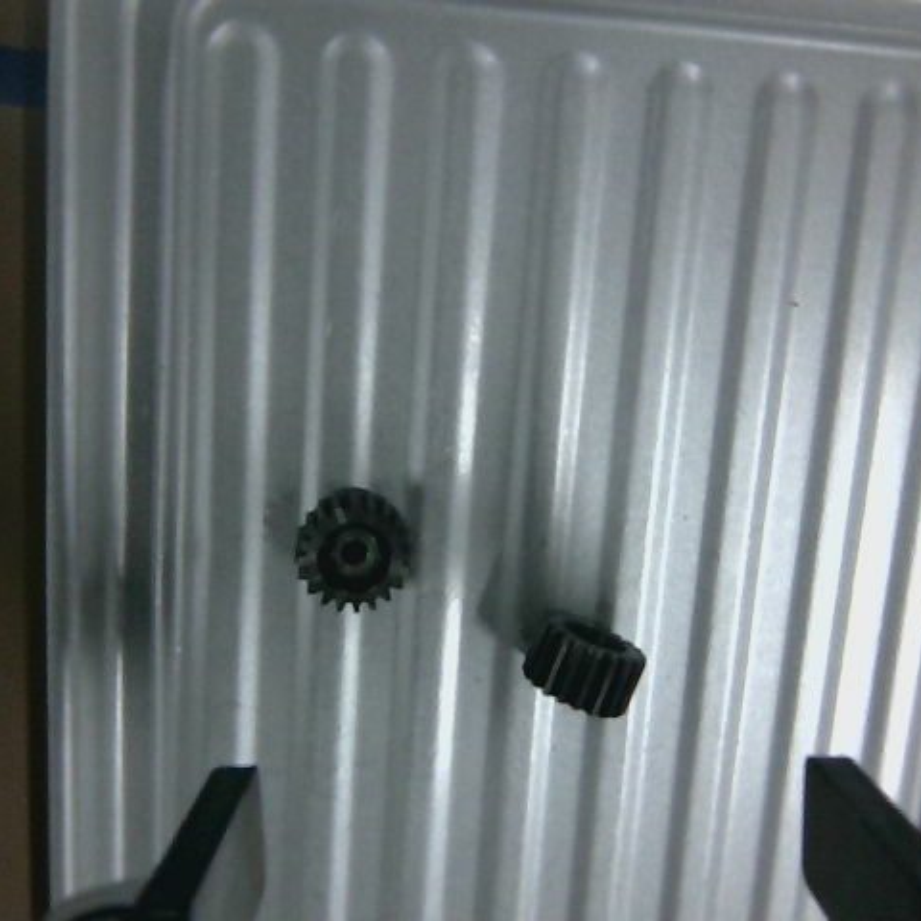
Operator: Looking at the image, is the small black toothed gear near [352, 545] situated on the gripper's left or right?
Robot: left
Operator: Along the gripper's pointing direction, how far is the fingertip plane from the small black toothed gear near [352, 545] (centimeters)?
Robot: 1.2 cm
